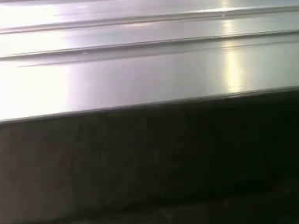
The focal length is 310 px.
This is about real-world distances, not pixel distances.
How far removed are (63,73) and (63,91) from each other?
1.1cm

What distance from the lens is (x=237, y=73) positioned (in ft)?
0.634

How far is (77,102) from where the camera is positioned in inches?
7.52

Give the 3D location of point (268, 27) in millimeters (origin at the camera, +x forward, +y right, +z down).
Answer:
(201, 81, -57)

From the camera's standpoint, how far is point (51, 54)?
0.194 m

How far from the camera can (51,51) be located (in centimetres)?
19.4

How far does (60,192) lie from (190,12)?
0.445ft

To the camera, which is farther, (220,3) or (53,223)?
(220,3)

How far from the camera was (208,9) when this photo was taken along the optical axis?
0.203 meters

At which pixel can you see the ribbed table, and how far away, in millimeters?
(157,22), 200 millimeters

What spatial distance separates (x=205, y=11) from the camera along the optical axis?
0.202 meters

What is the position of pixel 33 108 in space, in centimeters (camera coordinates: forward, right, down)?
(18.9, -6.8, -0.2)

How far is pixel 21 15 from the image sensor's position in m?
0.195

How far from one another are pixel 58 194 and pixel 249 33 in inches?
5.99

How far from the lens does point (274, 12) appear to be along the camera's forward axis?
0.204 m

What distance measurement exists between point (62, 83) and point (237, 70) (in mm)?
110

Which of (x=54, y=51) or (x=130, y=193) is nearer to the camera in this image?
(x=130, y=193)
